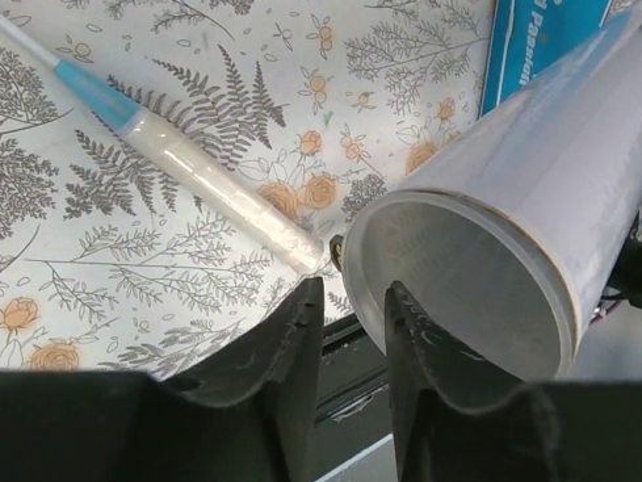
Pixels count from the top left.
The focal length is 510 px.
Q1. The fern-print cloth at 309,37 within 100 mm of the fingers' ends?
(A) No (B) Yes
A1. A

